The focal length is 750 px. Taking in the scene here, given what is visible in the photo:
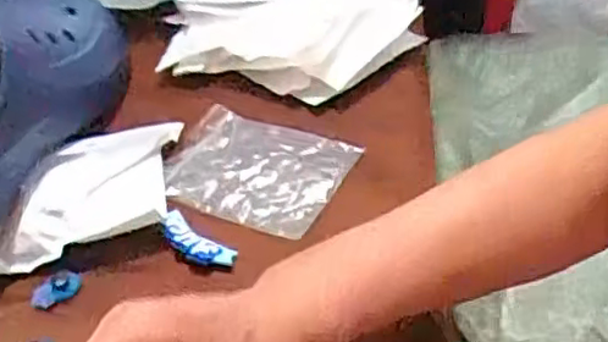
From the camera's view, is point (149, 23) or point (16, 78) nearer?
point (16, 78)

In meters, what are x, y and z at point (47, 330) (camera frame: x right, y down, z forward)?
(-0.139, 0.086, 0.443)

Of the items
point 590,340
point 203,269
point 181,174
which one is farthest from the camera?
point 590,340

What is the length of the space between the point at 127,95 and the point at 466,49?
0.67 metres

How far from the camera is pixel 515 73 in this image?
1.10 meters

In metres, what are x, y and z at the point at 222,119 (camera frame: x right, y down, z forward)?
(-0.057, -0.038, 0.548)

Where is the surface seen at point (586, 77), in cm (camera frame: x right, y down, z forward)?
(43.0, -14.0, 109.5)

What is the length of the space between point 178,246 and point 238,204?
46 millimetres

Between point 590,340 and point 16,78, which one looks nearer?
point 16,78

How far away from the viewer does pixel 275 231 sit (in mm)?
473

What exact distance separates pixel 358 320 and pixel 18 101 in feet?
0.88

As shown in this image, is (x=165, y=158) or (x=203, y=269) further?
(x=165, y=158)

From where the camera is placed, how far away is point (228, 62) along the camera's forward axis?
1.873 feet

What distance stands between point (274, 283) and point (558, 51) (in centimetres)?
88.2

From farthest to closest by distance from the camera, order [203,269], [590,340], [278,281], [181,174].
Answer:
1. [590,340]
2. [181,174]
3. [203,269]
4. [278,281]

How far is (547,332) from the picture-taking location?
710 mm

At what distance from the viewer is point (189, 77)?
581 mm

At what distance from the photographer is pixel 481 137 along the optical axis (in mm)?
1052

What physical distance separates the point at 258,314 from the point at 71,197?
20.2 cm

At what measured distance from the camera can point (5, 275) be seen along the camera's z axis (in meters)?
0.47

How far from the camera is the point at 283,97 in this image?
21.98 inches

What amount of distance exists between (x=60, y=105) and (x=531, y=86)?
0.78m

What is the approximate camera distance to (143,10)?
2.087 feet
